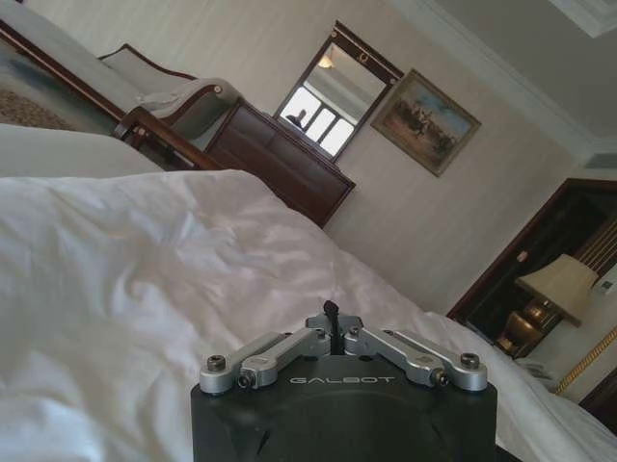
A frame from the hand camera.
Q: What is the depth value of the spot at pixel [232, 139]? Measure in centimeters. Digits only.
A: 298.0
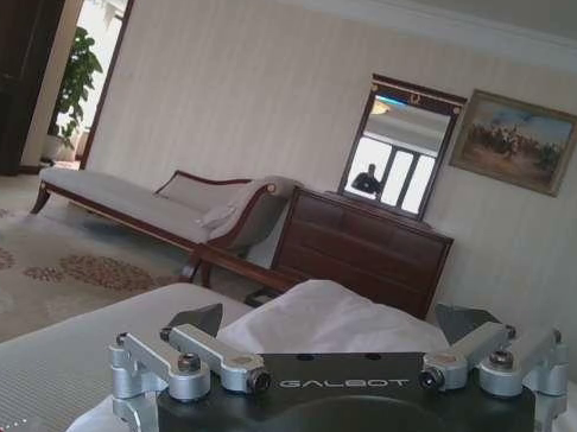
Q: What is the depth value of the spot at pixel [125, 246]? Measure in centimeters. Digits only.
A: 347.0
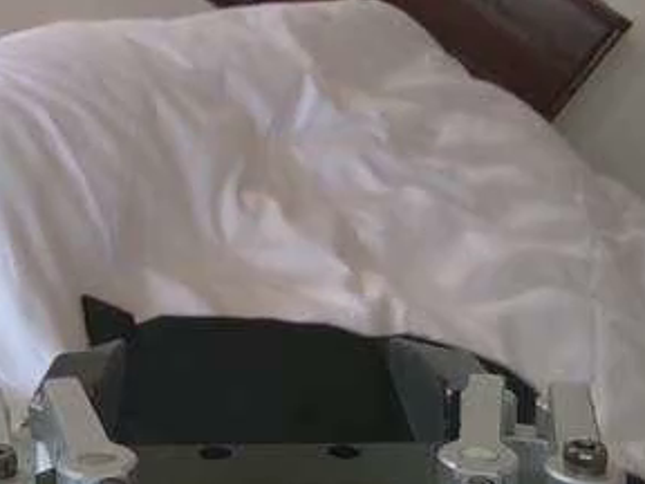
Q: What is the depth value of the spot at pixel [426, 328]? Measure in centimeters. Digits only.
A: 59.4
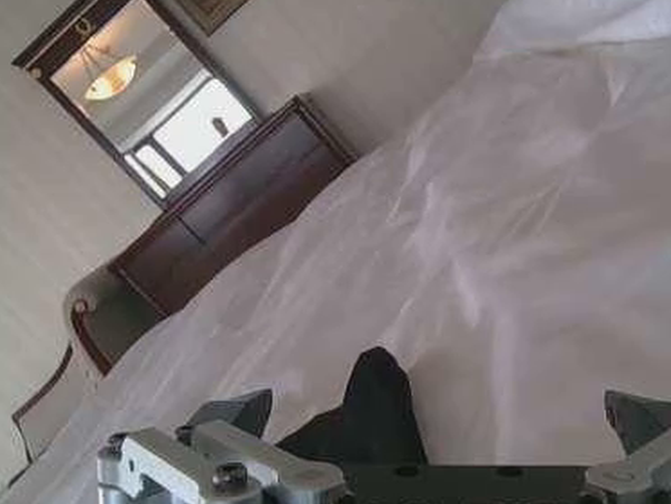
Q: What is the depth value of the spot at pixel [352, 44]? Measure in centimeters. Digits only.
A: 340.7
